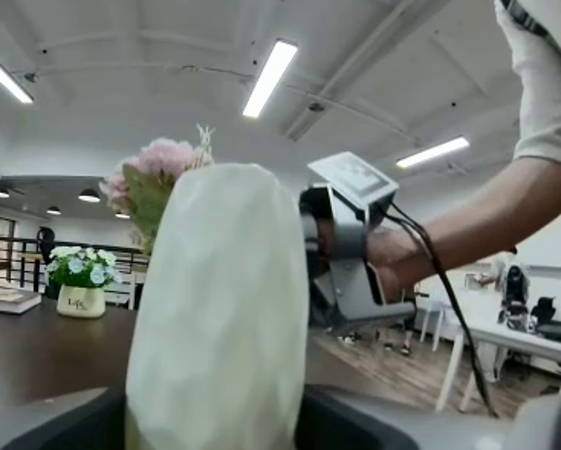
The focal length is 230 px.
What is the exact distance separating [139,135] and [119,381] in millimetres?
4068

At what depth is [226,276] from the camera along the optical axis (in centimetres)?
7.4

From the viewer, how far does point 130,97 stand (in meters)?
3.174

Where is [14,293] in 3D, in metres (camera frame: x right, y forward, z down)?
(-0.686, 0.325, 0.149)

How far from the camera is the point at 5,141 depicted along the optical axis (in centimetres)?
215.3

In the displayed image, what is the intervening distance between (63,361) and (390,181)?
1.512ft

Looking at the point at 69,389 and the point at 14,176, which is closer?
the point at 69,389

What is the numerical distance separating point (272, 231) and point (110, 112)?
450.1cm

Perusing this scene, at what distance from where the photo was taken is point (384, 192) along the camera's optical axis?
0.694 feet

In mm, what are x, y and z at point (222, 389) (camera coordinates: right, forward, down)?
(-16, 62, 54)

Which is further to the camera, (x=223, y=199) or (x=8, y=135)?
(x=8, y=135)

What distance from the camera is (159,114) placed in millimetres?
3438

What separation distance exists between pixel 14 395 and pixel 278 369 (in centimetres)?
29.2

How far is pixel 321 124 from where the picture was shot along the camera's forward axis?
13.729 feet

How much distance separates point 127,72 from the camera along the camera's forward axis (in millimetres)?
2681

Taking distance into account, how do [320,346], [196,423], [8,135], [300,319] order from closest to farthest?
[196,423]
[300,319]
[320,346]
[8,135]

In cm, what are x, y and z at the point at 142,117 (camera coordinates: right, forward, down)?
(-213.0, 331.7, -191.8)

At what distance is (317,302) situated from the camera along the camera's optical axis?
18.8 cm

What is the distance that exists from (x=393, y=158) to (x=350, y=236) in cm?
528.8

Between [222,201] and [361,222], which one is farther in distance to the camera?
[361,222]

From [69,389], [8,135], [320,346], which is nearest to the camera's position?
[69,389]

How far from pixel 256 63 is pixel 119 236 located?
13.369 feet

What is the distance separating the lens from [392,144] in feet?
14.728
